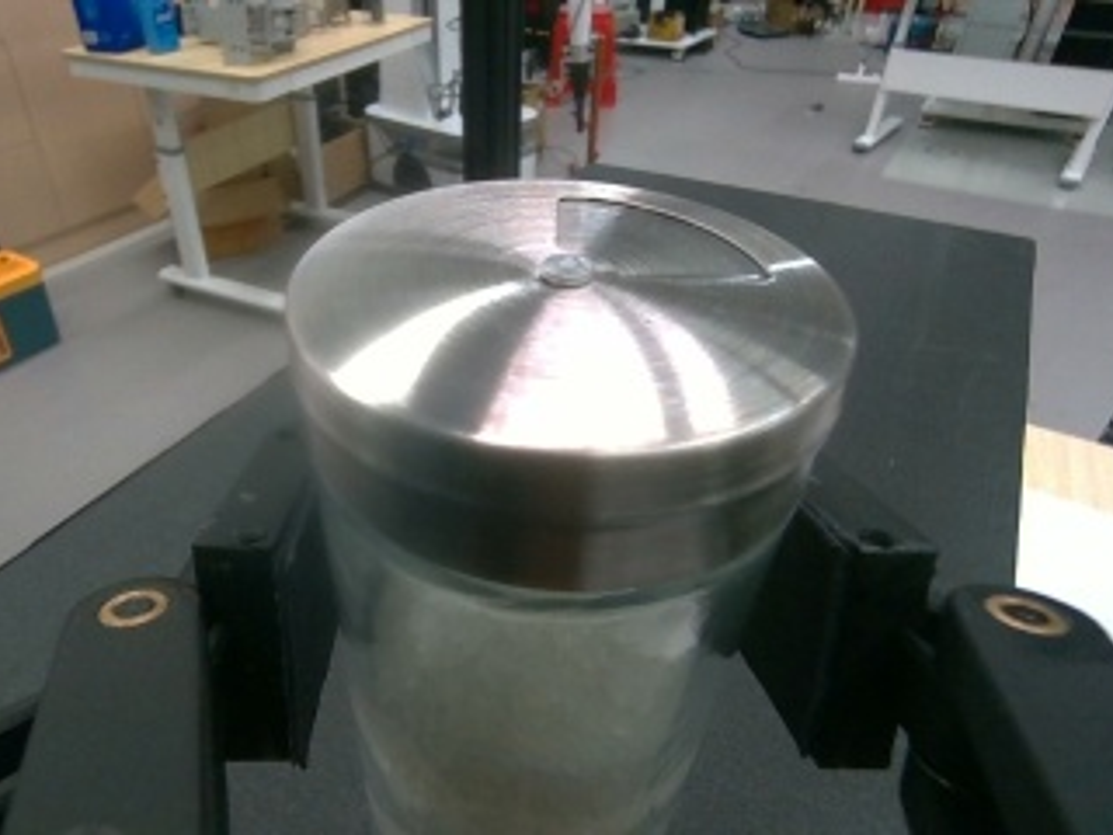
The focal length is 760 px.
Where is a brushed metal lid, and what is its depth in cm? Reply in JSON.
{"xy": [575, 342], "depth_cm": 6.7}
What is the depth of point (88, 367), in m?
1.888
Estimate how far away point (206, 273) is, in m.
2.107
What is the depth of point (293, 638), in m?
0.076
